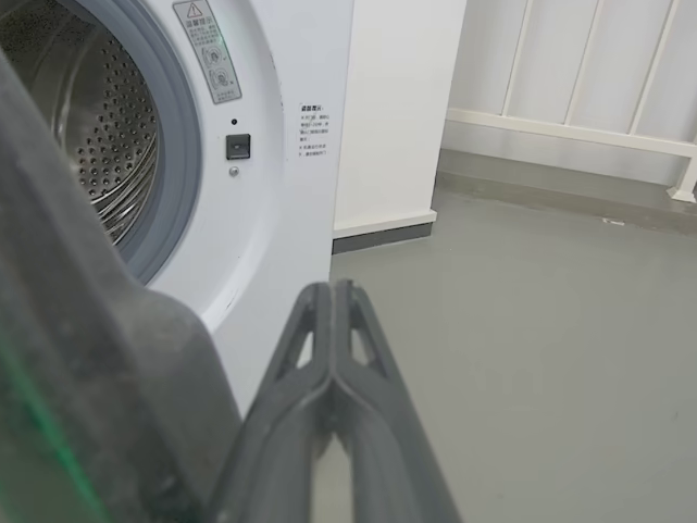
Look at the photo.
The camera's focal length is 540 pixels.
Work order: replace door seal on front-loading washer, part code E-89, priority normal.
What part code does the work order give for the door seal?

E-89

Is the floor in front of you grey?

Yes, it's grey.

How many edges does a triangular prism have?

Nine edges

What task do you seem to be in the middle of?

Probably loading or unloading laundry

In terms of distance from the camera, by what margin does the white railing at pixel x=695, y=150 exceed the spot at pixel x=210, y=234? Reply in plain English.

The white railing at pixel x=695, y=150 sits 48.3 in further back.

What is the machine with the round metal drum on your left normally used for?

Washing clothes

